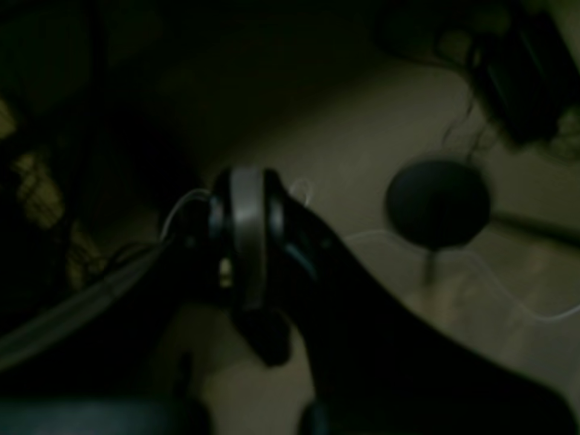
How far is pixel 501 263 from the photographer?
52.4 cm

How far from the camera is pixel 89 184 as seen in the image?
511 mm

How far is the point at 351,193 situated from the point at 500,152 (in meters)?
0.221

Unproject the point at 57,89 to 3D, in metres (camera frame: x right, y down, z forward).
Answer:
(-0.373, -0.205, 0.495)

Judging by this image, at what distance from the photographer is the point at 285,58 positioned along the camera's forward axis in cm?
49.3

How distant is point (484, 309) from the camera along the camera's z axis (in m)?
0.531

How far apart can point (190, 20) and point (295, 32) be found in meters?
0.160

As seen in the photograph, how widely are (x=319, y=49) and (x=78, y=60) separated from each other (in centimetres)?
37.5

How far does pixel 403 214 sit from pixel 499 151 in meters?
0.161

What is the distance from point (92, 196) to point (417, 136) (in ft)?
1.693

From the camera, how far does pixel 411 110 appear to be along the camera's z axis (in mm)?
503

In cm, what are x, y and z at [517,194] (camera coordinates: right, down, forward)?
(33.1, -3.3, 51.7)

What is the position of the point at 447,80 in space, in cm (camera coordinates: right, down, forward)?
(22.5, -19.8, 50.0)

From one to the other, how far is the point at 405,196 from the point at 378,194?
0.040 meters

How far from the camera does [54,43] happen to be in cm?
48.7

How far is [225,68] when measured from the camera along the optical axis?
493 millimetres

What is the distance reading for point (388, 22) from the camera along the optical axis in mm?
491

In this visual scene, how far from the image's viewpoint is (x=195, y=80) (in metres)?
0.495
